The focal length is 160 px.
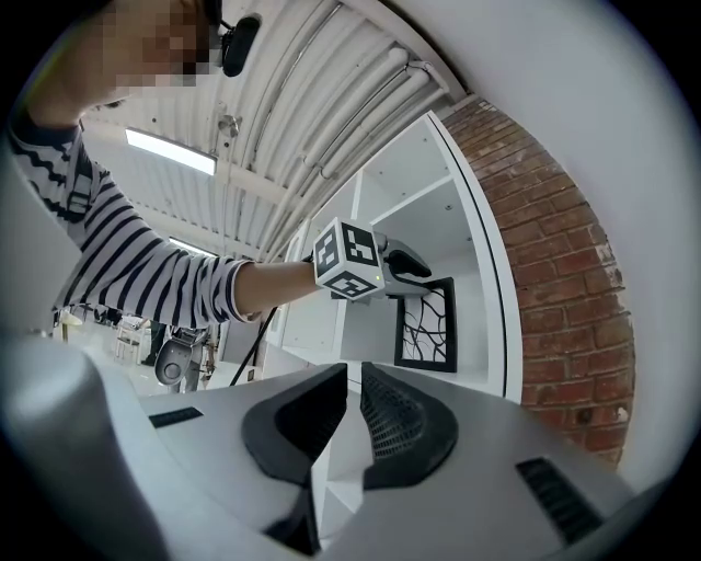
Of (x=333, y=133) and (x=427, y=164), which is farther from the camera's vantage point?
(x=333, y=133)

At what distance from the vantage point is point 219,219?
2369 millimetres

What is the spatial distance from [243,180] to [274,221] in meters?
0.585

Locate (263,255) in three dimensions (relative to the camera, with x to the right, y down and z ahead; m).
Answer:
(-1.566, -0.433, 2.740)

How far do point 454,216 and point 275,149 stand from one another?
5.996 feet

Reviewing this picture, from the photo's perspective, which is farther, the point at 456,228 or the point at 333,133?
the point at 333,133

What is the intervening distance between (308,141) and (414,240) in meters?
1.546

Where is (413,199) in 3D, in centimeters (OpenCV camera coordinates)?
(11.6, -14.9, 28.0)

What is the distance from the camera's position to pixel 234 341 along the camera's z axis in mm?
2330

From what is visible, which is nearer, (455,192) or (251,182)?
(455,192)

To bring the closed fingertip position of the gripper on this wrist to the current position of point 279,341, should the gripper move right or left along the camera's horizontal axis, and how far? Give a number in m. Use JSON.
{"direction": "left", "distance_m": 0.285}

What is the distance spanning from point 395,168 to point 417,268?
0.420m

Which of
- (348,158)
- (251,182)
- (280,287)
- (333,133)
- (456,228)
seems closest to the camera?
(280,287)

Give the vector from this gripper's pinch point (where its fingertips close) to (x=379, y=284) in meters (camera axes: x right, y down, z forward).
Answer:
(0.041, -0.048, 0.091)

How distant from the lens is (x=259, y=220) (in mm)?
2401

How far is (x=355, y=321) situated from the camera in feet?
1.158

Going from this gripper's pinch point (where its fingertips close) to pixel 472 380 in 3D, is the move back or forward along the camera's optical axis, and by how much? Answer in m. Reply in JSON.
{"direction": "forward", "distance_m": 0.041}

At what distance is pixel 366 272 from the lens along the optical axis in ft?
0.613

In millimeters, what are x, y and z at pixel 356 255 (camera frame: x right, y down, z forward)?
(6, -27, 186)

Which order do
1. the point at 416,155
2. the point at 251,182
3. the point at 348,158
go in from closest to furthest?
1. the point at 416,155
2. the point at 348,158
3. the point at 251,182

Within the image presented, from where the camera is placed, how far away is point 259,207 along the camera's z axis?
2.114m

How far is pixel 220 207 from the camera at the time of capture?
2094 mm

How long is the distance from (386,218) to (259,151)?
185.6 centimetres

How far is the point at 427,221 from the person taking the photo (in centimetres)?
32.3

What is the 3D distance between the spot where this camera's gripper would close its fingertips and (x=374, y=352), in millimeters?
285

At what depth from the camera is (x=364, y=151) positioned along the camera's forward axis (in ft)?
3.298
